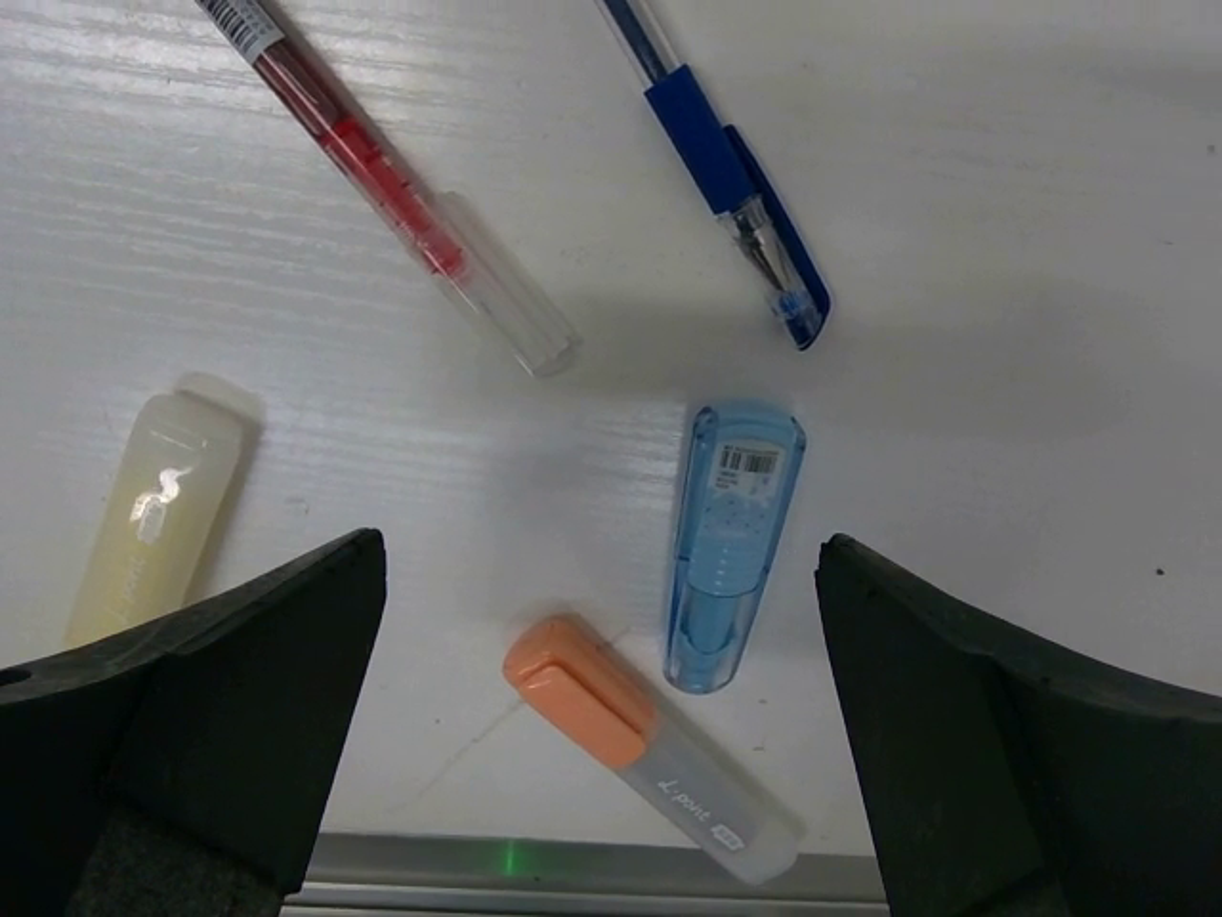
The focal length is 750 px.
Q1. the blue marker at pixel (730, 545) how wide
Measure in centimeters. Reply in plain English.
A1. A grasp on the blue marker at pixel (730, 545) requires a jaw opening of about 2.6 cm.

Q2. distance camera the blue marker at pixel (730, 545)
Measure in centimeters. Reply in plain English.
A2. Relative to the camera, the blue marker at pixel (730, 545) sits at a depth of 18.6 cm.

